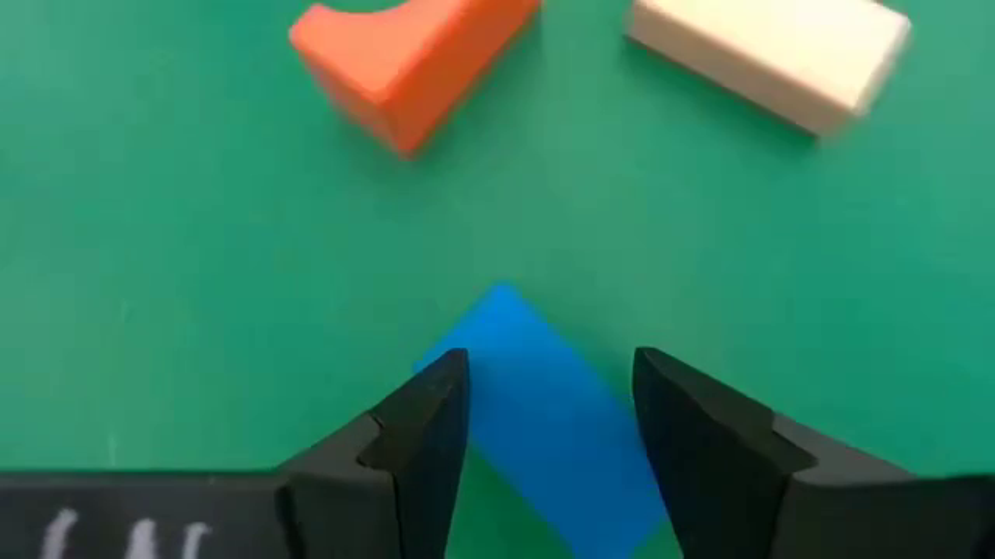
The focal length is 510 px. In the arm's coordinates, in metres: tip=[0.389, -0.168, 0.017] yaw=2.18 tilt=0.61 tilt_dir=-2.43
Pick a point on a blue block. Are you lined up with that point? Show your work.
Blue block: at (529, 390)
Spot straight below the gripper: (548, 373)
Offset right in the picture ≈ -0.004 m
Offset up in the picture ≈ -0.004 m
Picture right, in the arm's axes = (cos(yaw), sin(yaw)) = (cos(2.18), sin(2.18)) = (-0.572, 0.820)
Picture up, in the arm's axes = (-sin(yaw), cos(yaw)) = (-0.820, -0.572)
Move = offset right × picture right + offset up × picture up = -0.004 × (-0.572, 0.820) + (-0.004) × (-0.820, -0.572) = (0.006, -0.001) m
Goal = tip + move = (0.389, -0.168) + (0.006, -0.001) = (0.395, -0.169) m
Length of the move = √(0.006² + (-0.001)²) = 0.006 m
Lined up (within 0.02 m)? 0.006 < 0.02, so yes
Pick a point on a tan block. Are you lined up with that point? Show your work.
Tan block: at (770, 55)
Spot straight below the gripper: (548, 373)
Offset right in the picture ≈ 0.060 m
Offset up in the picture ≈ 0.080 m
Picture right, in the arm's axes = (cos(yaw), sin(yaw)) = (cos(2.18), sin(2.18)) = (-0.572, 0.820)
Picture up, in the arm's axes = (-sin(yaw), cos(yaw)) = (-0.820, -0.572)
Move = offset right × picture right + offset up × picture up = 0.060 × (-0.572, 0.820) + 0.080 × (-0.820, -0.572) = (-0.100, 0.003) m
Goal = tip + move = (0.389, -0.168) + (-0.100, 0.003) = (0.289, -0.165) m
Length of the move = √((-0.100)² + 0.003²) = 0.100 m
Lined up (within 0.02 m)? 0.100 ≥ 0.02, so no
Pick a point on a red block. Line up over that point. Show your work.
Red block: at (412, 55)
Spot straight below the gripper: (548, 373)
Offset right in the picture ≈ -0.030 m
Offset up in the picture ≈ 0.072 m
Picture right, in the arm's axes = (cos(yaw), sin(yaw)) = (cos(2.18), sin(2.18)) = (-0.572, 0.820)
Picture up, in the arm's axes = (-sin(yaw), cos(yaw)) = (-0.820, -0.572)
Move = offset right × picture right + offset up × picture up = -0.030 × (-0.572, 0.820) + 0.072 × (-0.820, -0.572) = (-0.042, -0.066) m
Goal = tip + move = (0.389, -0.168) + (-0.042, -0.066) = (0.347, -0.234) m
Length of the move = √((-0.042)² + (-0.066)²) = 0.078 m
Lined up before moving (within 0.02 m)? 0.078 ≥ 0.02, so no
